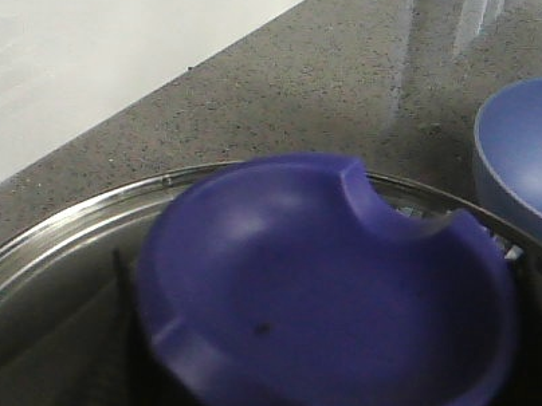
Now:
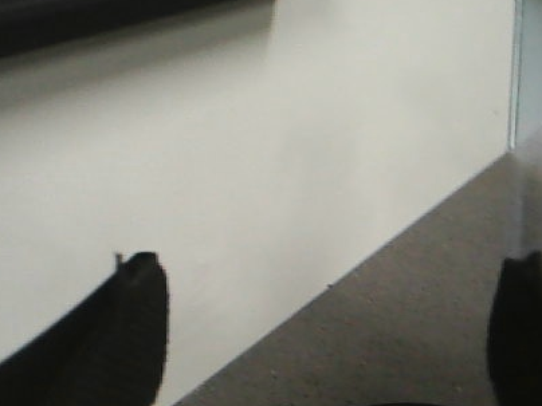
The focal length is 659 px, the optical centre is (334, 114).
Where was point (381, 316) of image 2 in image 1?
[251, 101]
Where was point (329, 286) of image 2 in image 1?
[189, 68]
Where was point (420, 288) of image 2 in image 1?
[299, 72]
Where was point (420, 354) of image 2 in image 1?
[295, 139]
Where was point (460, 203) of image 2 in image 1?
out of view
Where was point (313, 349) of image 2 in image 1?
[164, 134]
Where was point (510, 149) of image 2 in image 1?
out of view
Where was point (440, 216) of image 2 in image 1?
out of view
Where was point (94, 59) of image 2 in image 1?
out of view
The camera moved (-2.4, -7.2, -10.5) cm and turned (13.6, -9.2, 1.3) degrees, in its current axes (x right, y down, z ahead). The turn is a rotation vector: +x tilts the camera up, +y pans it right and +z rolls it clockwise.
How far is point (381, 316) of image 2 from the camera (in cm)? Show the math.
In image 1: (251, 101)
Lens distortion: small
Without the rotation = (251, 101) rotated by (-13.6, 9.2, -1.3) degrees = (359, 260)
Disparity in y = 260 - 316 = -56 px
Pixels from centre = 260 - 114 = 146 px
Depth = (focal length * move down - pixels from centre * move ahead) / disparity = (659 * (-7.2) - 146 * (-10.5)) / (-56) = (-4744.8 - (-1533)) / (-56) = -3211.8 / (-56) = 57.4 cm
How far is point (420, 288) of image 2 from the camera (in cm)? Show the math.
In image 1: (299, 72)
Lens distortion: small
Without the rotation = (299, 72) rotated by (-13.6, 9.2, -1.3) degrees = (407, 230)
Disparity in y = 230 - 288 = -58 px
Pixels from centre = 230 - 114 = 116 px
Depth = (focal length * move down - pixels from centre * move ahead) / disparity = (659 * (-7.2) - 116 * (-10.5)) / (-58) = (-4744.8 - (-1218)) / (-58) = -3526.8 / (-58) = 60.8 cm
